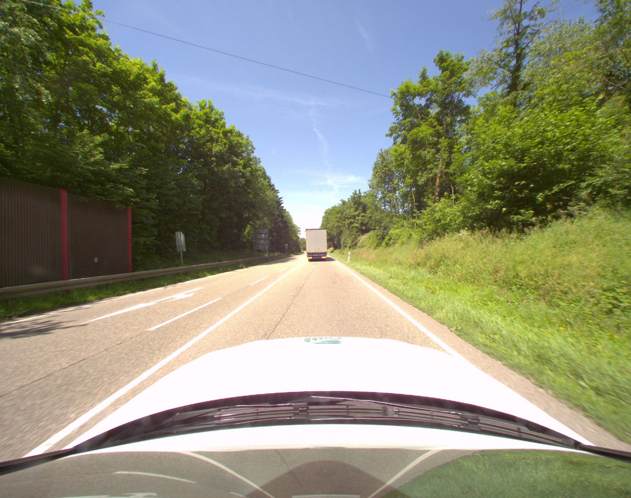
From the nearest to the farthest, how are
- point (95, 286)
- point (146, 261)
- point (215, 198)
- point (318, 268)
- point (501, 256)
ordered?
point (501, 256), point (95, 286), point (146, 261), point (318, 268), point (215, 198)

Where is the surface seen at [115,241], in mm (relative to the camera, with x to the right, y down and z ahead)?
(-10042, -314, 11602)

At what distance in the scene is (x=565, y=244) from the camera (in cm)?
593

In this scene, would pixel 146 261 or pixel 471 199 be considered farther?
pixel 146 261

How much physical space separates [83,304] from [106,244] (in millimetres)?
4964

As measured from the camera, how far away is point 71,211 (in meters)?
9.67

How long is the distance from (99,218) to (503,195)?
17.0m

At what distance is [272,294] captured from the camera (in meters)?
8.05

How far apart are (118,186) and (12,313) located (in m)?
7.46

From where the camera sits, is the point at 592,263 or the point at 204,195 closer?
the point at 592,263

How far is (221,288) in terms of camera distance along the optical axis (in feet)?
31.9

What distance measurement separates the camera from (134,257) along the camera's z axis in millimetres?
13118

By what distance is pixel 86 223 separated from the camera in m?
10.2

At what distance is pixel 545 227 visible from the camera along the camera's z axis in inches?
313

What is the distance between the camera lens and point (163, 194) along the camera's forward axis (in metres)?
17.6

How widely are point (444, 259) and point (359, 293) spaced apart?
466 cm

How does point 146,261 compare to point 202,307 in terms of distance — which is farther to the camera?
point 146,261

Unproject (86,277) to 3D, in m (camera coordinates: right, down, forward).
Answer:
(-10.07, 1.29, 10.17)

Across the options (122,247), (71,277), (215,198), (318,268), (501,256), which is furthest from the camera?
(215,198)

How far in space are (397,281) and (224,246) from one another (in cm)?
2619

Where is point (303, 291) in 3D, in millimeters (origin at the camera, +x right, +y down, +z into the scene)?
(-602, 1602, 8808)

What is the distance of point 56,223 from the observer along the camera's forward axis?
29.8 ft

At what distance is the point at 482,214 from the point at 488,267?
5.04m
